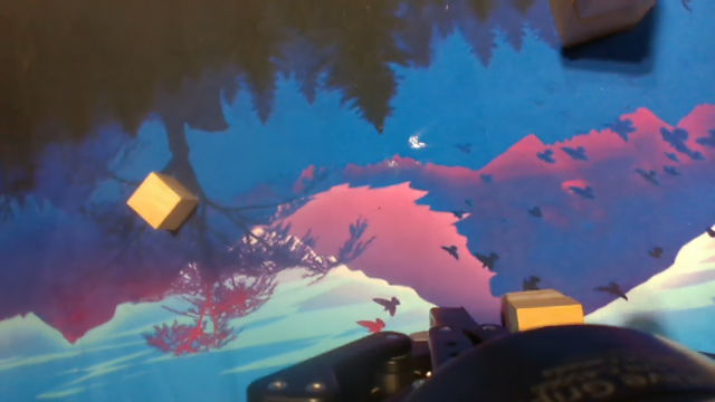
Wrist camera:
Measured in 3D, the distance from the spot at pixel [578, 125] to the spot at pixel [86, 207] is 38.0 cm.
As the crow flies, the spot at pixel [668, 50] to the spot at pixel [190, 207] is 36.2 cm.
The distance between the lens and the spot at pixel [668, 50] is 35.0 cm.
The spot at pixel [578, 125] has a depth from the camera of 35.6 cm.
